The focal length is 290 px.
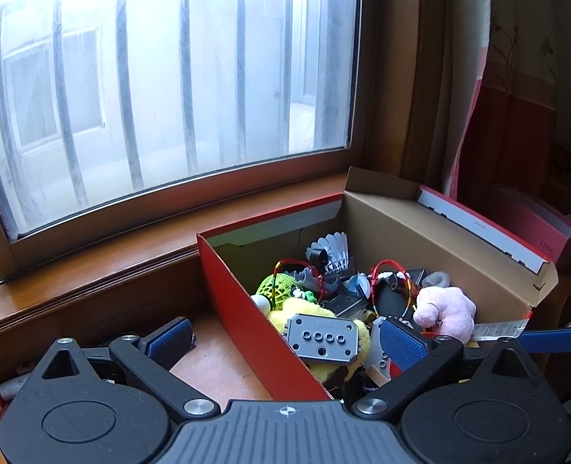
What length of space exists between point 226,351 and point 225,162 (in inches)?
16.18

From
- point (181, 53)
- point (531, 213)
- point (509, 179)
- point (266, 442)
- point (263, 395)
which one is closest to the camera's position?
point (266, 442)

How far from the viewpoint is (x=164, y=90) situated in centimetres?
47.0

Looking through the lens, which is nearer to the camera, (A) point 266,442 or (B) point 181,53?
(A) point 266,442

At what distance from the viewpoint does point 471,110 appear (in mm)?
454

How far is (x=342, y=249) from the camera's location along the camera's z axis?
1.331 ft

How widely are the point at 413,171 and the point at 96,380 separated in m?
0.667

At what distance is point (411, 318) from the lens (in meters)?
0.282

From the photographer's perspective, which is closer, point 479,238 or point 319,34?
point 479,238

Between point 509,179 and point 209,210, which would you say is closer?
point 209,210

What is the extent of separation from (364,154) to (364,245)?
28.0 cm

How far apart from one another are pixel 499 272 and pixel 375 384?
0.220 metres

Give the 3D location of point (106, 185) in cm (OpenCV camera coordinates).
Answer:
(-33.5, -9.3, 47.8)

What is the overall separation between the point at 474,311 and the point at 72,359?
37.1 cm

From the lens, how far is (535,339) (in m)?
0.152

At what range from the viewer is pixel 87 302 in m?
0.291

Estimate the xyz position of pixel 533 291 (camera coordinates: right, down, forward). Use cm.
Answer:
(31.9, 7.0, 27.3)

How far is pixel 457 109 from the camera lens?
0.556 meters

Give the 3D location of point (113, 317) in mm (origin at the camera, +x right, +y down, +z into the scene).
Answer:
(-222, 107, 320)

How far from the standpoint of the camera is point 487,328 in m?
0.256

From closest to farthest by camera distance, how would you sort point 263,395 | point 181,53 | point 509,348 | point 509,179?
point 509,348
point 263,395
point 181,53
point 509,179

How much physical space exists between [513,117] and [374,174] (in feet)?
1.602

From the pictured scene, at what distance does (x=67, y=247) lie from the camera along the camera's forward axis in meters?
0.344
